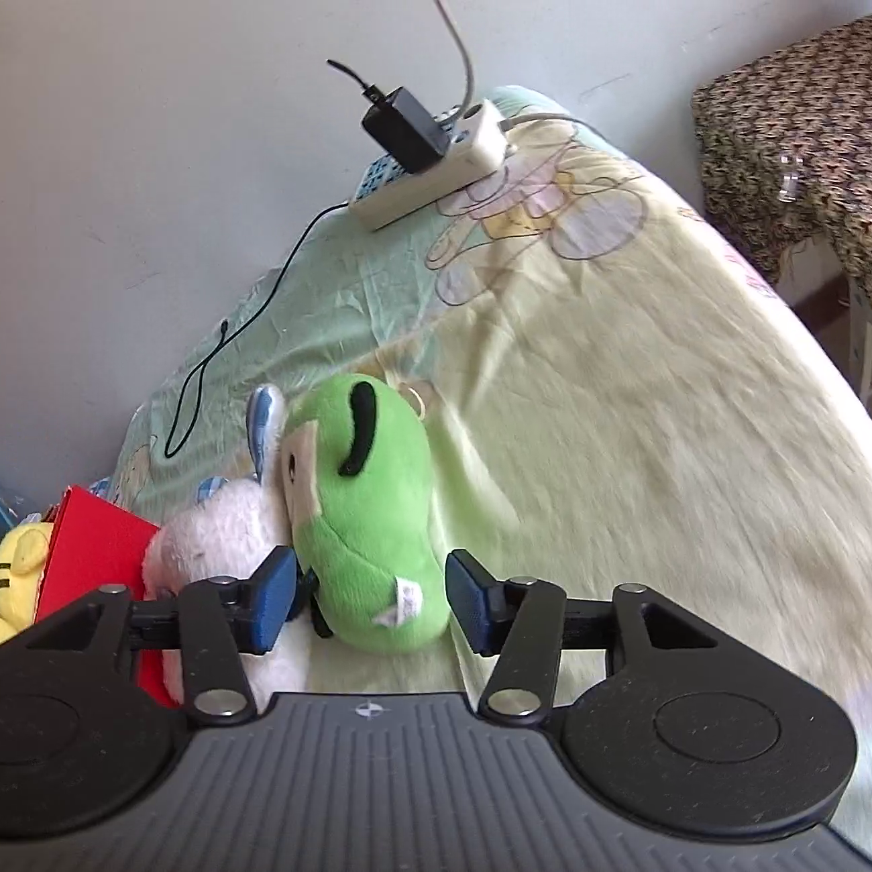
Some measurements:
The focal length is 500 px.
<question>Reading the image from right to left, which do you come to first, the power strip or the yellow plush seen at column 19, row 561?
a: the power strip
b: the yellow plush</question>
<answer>a</answer>
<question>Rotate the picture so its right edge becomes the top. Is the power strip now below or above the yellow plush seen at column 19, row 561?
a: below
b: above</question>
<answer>b</answer>
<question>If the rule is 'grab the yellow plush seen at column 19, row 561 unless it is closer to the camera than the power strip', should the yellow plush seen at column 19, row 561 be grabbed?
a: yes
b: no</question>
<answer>b</answer>
